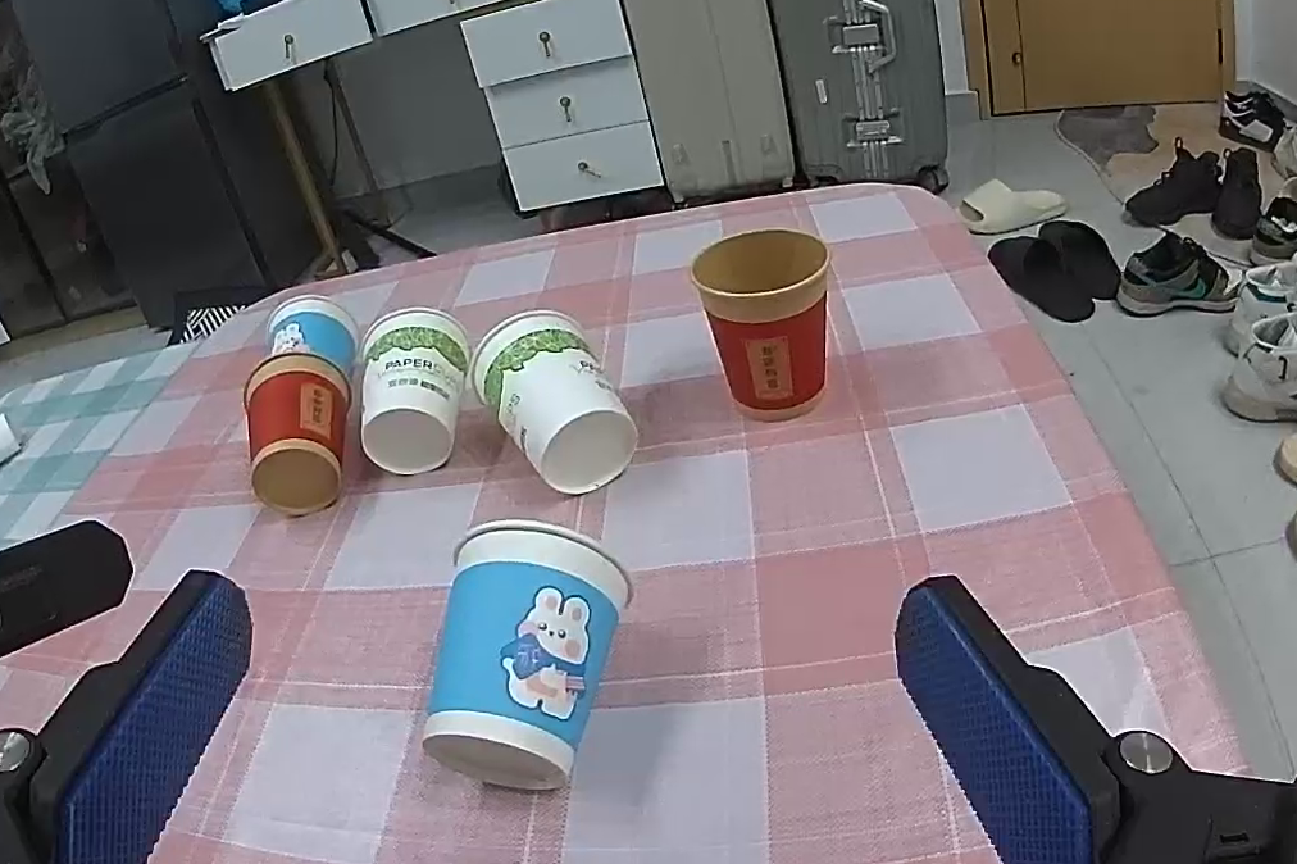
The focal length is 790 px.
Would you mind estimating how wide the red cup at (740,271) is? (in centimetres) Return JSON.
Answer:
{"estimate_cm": 5.9}
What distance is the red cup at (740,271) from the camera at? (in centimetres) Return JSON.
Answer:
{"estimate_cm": 41.8}
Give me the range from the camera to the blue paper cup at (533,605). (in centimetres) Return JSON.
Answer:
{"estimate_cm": 26.8}
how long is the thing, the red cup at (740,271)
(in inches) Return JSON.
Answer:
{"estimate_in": 4.0}
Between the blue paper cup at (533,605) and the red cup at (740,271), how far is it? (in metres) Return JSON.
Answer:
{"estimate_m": 0.227}
